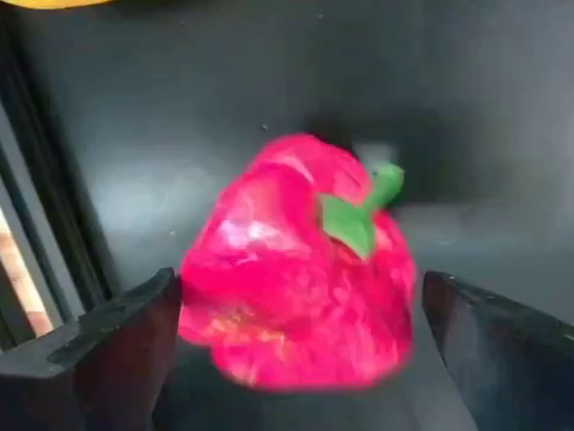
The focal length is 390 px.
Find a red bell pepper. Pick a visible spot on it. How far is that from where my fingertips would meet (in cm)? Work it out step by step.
Where the fingertips would meet: pixel (304, 286), depth ≈ 11.0 cm
Red bell pepper: pixel (294, 268), depth ≈ 9.7 cm
Forward = object depth - fingertip depth = 9.7 - 11.0 = -1.3 cm
Right of the fingertips ≈ -0.4 cm
Down from the fingertips ≈ -0.7 cm
Straight-line distance = sqrt(forward^2 + right^2 + down^2) = sqrt((-1.3)^2 + (-0.4)^2 + (-0.7)^2) = 1.5 cm
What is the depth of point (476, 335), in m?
0.082
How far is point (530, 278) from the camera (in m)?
0.146
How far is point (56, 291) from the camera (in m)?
0.170
